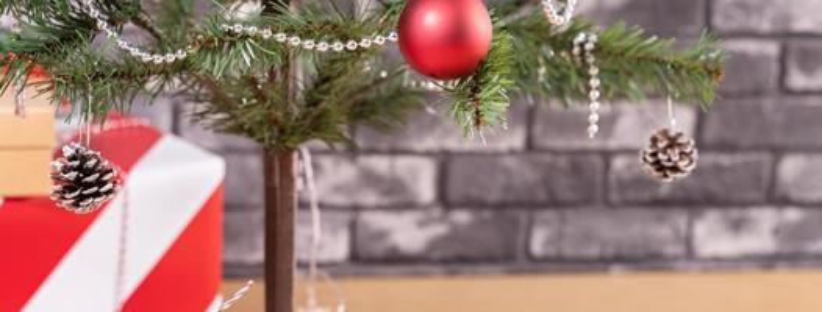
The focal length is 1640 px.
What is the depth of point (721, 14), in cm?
156.0
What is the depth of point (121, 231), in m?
1.189
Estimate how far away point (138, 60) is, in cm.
105.7
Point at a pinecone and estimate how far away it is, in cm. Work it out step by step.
Location: (82, 180)
Opposite edges: (63, 147), (99, 206)
Apparent size = sqrt((99 - 63)^2 + (206 - 147)^2) = 69 px
Real size: about 4.5 cm
Distance from the camera = focal length * real size / apparent size = 1640 * 4.5 / 69 = 107.0 cm
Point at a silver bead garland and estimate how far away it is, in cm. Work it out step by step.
Location: (310, 42)
Opposite edges: (221, 27), (396, 41)
Apparent size = sqrt((396 - 221)^2 + (41 - 27)^2) = 176 px
Real size: about 11.0 cm
Distance from the camera = focal length * real size / apparent size = 1640 * 11.0 / 176 = 102.5 cm
